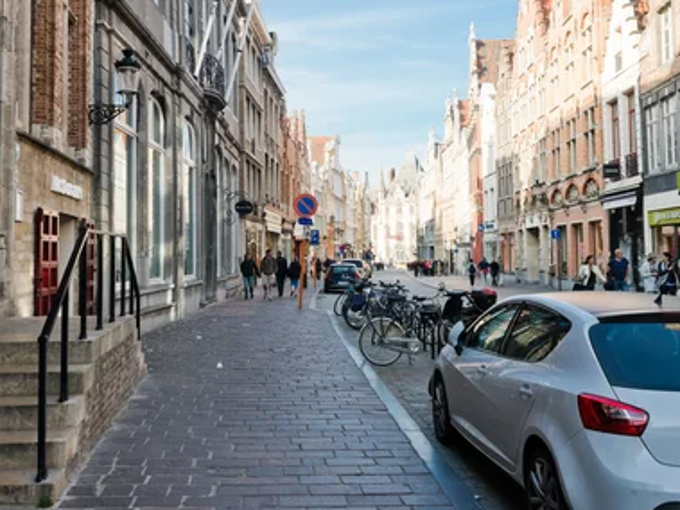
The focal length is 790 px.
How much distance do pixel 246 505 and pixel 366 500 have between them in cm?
80

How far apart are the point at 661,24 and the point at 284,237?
2871 cm

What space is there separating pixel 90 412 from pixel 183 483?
116 centimetres

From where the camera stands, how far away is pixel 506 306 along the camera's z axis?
20.1 ft

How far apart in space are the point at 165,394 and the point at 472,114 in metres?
60.1

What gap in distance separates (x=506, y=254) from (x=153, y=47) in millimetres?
36986

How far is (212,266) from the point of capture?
25109 mm

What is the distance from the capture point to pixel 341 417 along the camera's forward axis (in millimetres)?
7920

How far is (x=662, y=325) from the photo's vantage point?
4543 mm

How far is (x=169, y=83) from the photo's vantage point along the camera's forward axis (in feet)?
60.5

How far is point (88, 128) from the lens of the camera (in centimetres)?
1271

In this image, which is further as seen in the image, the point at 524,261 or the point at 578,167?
the point at 524,261

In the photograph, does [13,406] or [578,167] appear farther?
[578,167]

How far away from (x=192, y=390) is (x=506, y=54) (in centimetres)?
4560

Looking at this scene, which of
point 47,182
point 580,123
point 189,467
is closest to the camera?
point 189,467

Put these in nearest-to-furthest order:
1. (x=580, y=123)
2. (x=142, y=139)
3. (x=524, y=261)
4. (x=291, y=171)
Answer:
1. (x=142, y=139)
2. (x=580, y=123)
3. (x=524, y=261)
4. (x=291, y=171)

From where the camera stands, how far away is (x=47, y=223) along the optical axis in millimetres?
10659

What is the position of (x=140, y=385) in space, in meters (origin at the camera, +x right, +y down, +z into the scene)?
(-2.37, 1.55, 9.45)

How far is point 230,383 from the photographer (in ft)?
32.0

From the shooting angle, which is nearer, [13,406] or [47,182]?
[13,406]

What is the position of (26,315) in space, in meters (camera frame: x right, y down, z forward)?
(-3.89, 0.74, 9.74)

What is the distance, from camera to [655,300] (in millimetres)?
4969

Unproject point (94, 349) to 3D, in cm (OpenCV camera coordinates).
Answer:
(-203, 78, 653)
